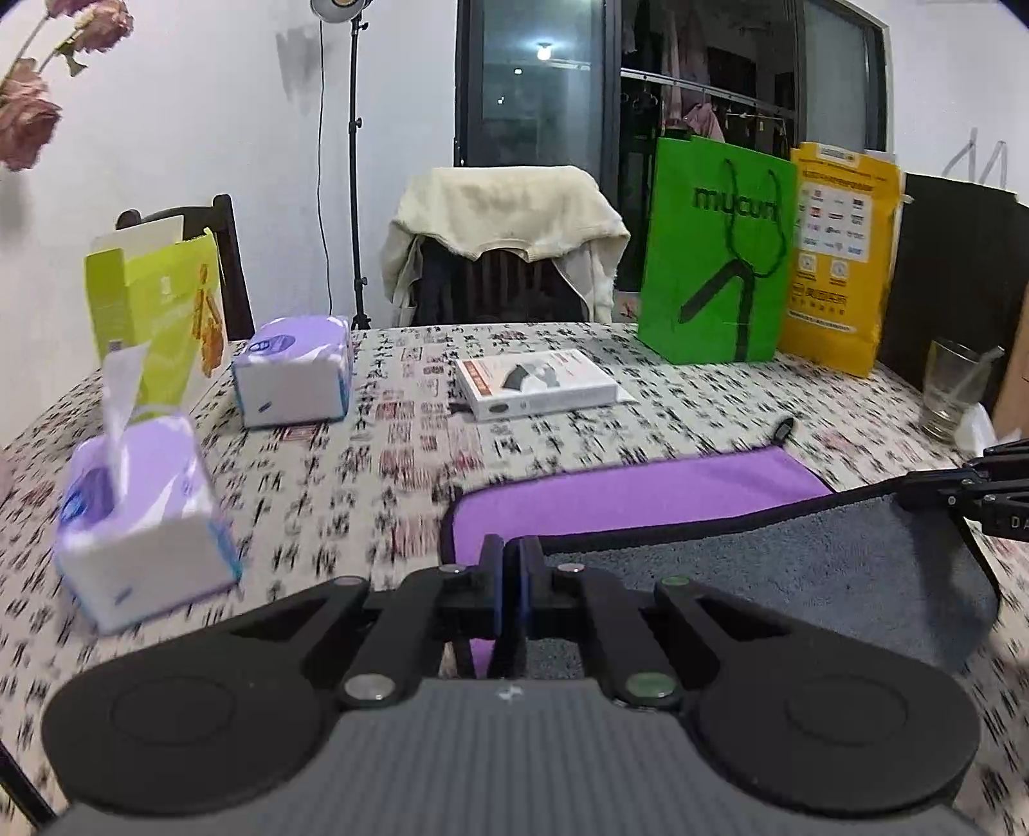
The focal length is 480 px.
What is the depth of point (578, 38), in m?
1.53
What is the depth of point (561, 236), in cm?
128.2
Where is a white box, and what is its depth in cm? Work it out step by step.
Location: (541, 381)
Edges: (464, 390), (610, 376)
Span in pixels = sqrt((610 - 464)^2 + (390 - 376)^2) = 147 px
Actual span: about 13.6 cm
Depth = focal length * actual span / span in pixels = 480 * 13.6 / 147 = 44.4 cm
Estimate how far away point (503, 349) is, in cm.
57.0
